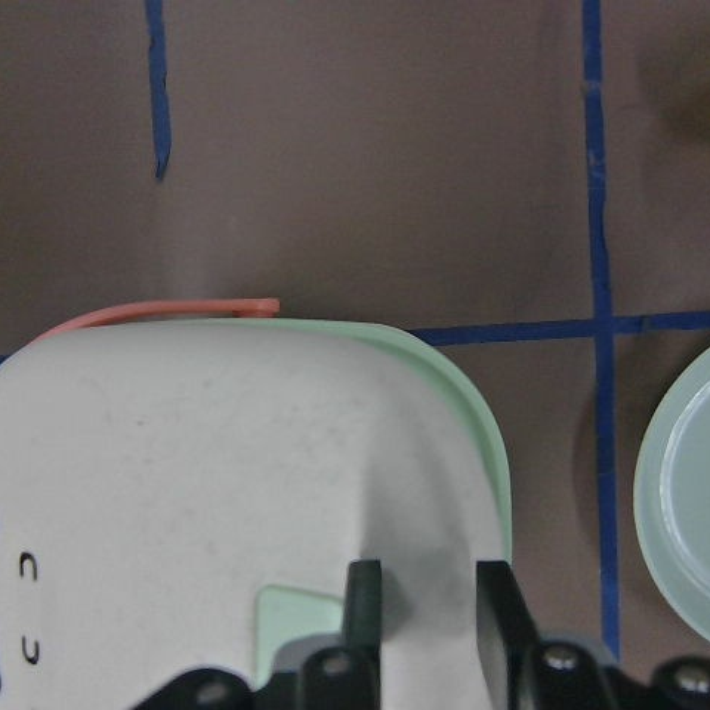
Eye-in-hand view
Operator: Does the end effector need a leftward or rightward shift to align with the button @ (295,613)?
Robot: left
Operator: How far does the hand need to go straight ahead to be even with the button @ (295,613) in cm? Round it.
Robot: 2 centimeters
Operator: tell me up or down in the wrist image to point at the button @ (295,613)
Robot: down
